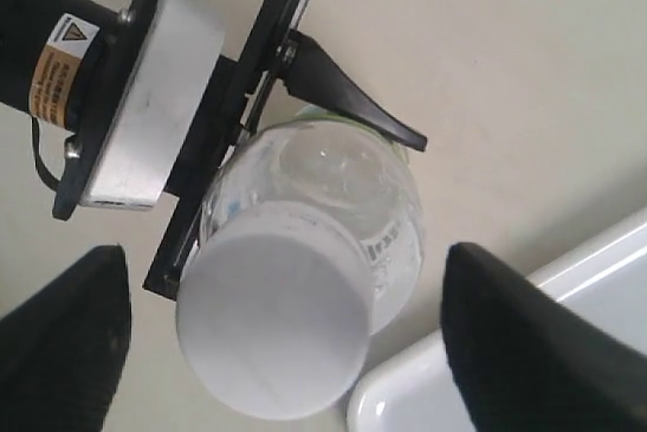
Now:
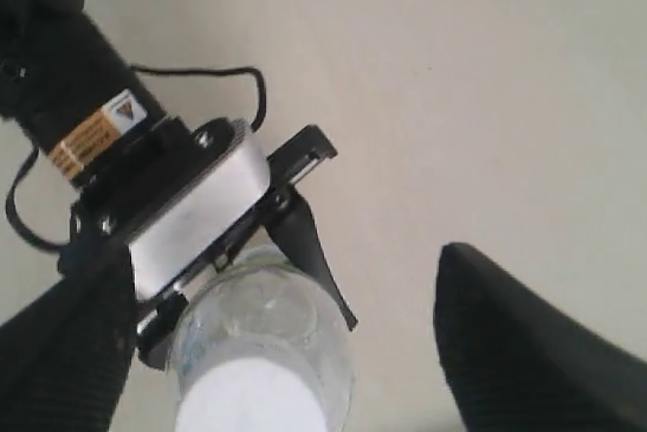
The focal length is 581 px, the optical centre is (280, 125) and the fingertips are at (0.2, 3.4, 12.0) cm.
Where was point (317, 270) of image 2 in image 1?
[353, 105]
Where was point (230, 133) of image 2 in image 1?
out of view
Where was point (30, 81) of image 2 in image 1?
out of view
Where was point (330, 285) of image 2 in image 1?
[377, 114]
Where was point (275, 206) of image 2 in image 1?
[280, 58]
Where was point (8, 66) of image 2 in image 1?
out of view
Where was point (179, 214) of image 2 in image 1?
[137, 106]
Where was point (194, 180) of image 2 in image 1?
[136, 66]
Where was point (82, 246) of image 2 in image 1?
[65, 181]
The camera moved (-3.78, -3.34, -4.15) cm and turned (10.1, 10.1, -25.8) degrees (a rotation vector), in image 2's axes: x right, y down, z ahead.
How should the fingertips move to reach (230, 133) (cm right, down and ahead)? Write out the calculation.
In image 1: out of view, so can't triangulate
Depth by eye ≈ 22.3 cm
Right of the camera = (x − centre x) × depth / focal length = (230 − 280) × 22.3 / 581 = -1.9 cm
Down from the camera = (y − centre y) × depth / focal length = (133 − 125) × 22.3 / 581 = 0.3 cm
From the fingertips = (right, down, depth) − fingertips = (-1.9, 0.3, 22.3) − (0.2, 3.4, 12.0) = (-2.1, -3.1, 10.3) cm
Would the fingertips close on that exact spot? no
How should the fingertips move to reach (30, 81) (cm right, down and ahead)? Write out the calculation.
In image 1: out of view, so can't triangulate
Depth by eye ≈ 26.5 cm
Right of the camera = (x − centre x) × depth / focal length = (30 − 280) × 26.5 / 581 = -11.4 cm
Down from the camera = (y − centre y) × depth / focal length = (81 − 125) × 26.5 / 581 = -2.0 cm
From the fingertips = (right, down, depth) − fingertips = (-11.4, -2.0, 26.5) − (0.2, 3.4, 12.0) = (-11.6, -5.4, 14.5) cm
Would the fingertips close on that exact spot? no
